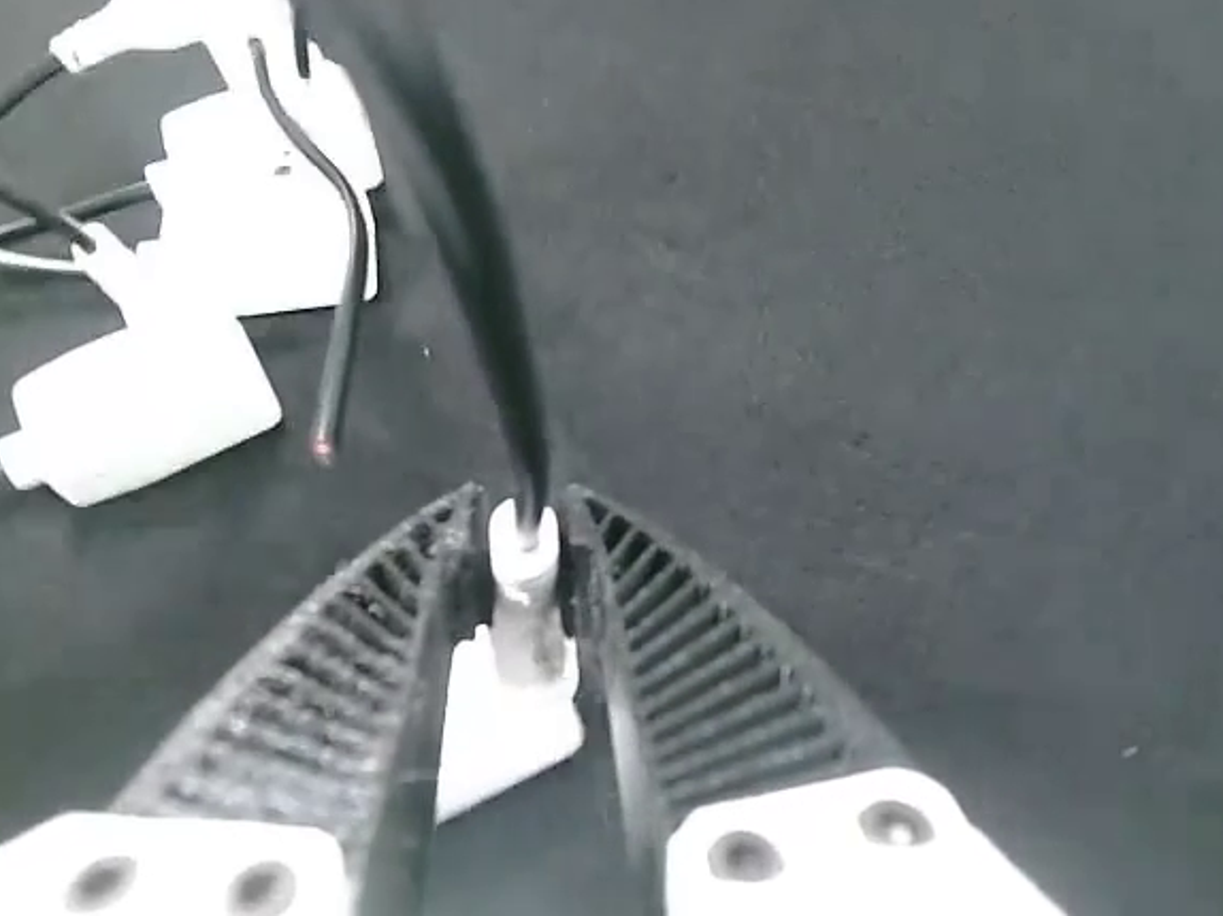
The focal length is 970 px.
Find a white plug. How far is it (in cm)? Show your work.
Position in the image: (165, 393)
Edges: (105, 499), (193, 295)
Apparent size = sqrt((193 - 105)**2 + (499 - 295)**2) = 222 px
Actual size ~ 4.8 cm
Distance = focal length * actual size / apparent size = 970 * 4.8 / 222 = 21.0 cm
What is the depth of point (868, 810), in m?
0.079
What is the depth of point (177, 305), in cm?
20.7
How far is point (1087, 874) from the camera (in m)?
0.172
